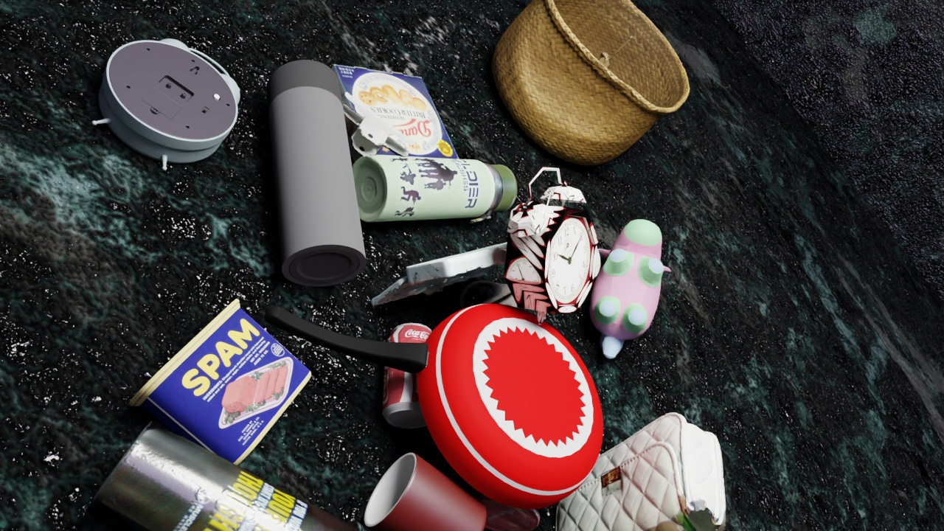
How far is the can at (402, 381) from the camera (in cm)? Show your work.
Edge pixels: (409, 322), (403, 428)
Physical size across the line of sight ≈ 10.7 cm
Apparent size = √((409 − 403)² + (428 − 322)²) = 106 px
Focal length ≈ 680 px
Depth = focal length × physical size / apparent size = 680 × 10.7 / 106 = 68.6 cm
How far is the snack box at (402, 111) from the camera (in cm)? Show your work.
Edge pixels: (332, 66), (457, 156)
Physical size across the line of sight ≈ 19.9 cm
Apparent size = √((457 − 332)² + (156 − 66)²) = 154 px
Depth = focal length × physical size / apparent size = 680 × 19.9 / 154 = 87.9 cm
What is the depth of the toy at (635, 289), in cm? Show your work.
Edge pixels: (653, 222), (605, 357)
Physical size across the line of sight ≈ 20.5 cm
Apparent size = √((653 − 605)² + (357 − 222)²) = 143 px
Depth = focal length × physical size / apparent size = 680 × 20.5 / 143 = 97.5 cm
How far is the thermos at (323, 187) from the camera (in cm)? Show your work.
Edge pixels: (306, 59), (324, 287)
Physical size across the line of sight ≈ 24.4 cm
Apparent size = √((324 − 306)² + (287 − 59)²) = 229 px
Depth = focal length × physical size / apparent size = 680 × 24.4 / 229 = 72.5 cm
